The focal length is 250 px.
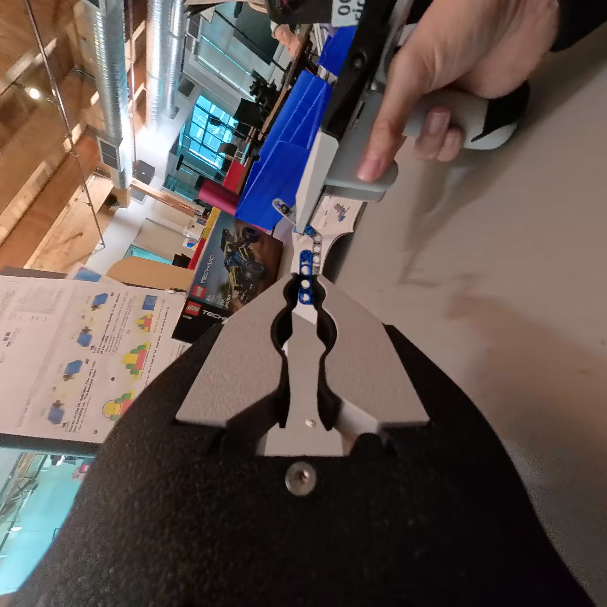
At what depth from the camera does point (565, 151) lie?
0.147m

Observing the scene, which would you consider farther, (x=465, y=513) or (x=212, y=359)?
(x=212, y=359)

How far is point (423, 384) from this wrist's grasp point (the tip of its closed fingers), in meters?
0.094

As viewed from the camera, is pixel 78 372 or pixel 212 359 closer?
pixel 212 359

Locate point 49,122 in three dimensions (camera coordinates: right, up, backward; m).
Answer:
(-3.680, 2.625, -3.694)

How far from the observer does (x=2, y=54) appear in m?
2.586

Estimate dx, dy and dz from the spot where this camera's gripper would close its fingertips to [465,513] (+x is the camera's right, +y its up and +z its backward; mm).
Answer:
(29, -52, 107)

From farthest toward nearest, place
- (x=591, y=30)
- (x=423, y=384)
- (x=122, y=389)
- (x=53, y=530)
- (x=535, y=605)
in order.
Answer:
(x=53, y=530) > (x=122, y=389) > (x=591, y=30) > (x=423, y=384) > (x=535, y=605)

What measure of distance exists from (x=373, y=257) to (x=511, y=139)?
0.132m

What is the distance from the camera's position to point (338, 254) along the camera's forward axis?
13.03 inches

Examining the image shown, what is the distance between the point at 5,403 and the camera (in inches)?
17.33

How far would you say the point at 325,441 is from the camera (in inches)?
8.99

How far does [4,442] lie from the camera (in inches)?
16.67

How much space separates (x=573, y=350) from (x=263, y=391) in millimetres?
140

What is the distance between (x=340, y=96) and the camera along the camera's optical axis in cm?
14.9

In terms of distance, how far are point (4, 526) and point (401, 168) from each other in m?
6.886

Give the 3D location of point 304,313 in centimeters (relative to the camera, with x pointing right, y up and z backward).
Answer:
(0.1, -1.4, -34.9)

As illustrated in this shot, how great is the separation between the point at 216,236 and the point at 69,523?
1.526 ft

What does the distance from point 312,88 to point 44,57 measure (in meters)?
3.987

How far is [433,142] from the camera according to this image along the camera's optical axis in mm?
174

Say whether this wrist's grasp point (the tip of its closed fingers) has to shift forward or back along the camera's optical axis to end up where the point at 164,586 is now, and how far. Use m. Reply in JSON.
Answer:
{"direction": "back", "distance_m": 0.115}

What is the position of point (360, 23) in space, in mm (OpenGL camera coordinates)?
(31, 151, -137)

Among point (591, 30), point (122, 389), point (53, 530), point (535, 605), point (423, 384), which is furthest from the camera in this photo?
point (53, 530)

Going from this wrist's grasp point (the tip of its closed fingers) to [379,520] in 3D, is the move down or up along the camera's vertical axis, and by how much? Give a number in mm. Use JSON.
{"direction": "down", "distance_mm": 52}

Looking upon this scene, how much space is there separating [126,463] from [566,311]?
0.180 metres

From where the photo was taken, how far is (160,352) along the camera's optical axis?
1.565ft

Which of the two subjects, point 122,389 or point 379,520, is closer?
point 379,520
